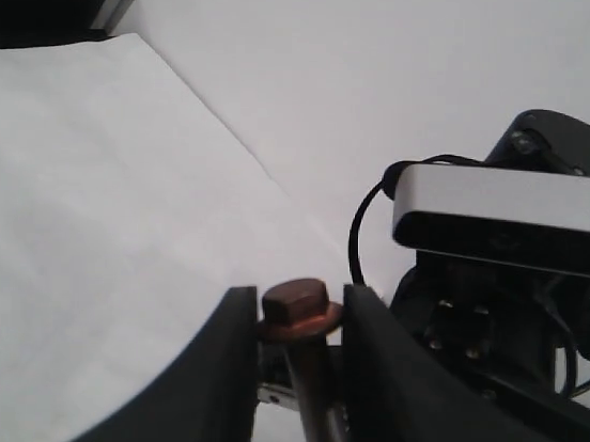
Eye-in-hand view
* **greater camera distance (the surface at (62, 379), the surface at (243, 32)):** the surface at (243, 32)
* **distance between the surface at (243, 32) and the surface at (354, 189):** 286 millimetres
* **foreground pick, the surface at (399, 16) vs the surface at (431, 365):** the surface at (431, 365)
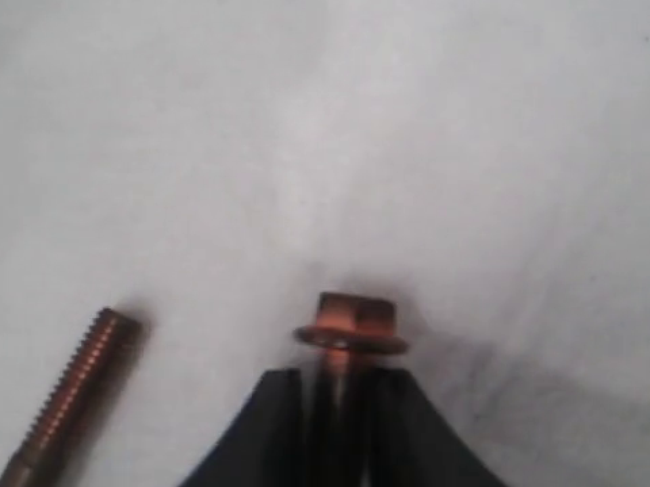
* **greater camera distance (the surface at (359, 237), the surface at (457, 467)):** the surface at (359, 237)
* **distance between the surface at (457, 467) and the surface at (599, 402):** 53 millimetres
